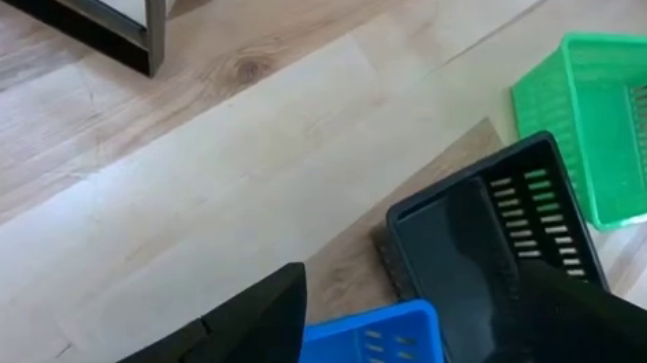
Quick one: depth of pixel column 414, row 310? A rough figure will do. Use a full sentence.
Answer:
Pixel column 414, row 310 appears at a camera distance of 7 inches.
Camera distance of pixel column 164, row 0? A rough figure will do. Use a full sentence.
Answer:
The estimated depth of pixel column 164, row 0 from the camera is 6 inches.
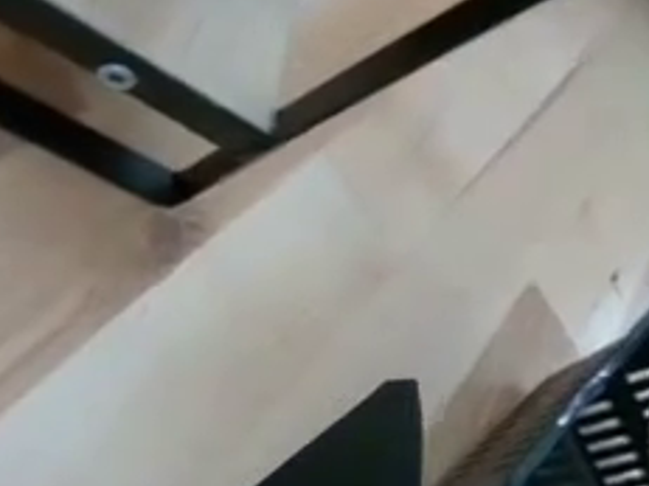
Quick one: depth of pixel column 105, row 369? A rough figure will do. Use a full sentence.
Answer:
Pixel column 105, row 369 appears at a camera distance of 8 inches.
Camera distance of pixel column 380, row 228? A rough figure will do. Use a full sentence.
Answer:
The estimated depth of pixel column 380, row 228 from the camera is 11 inches.
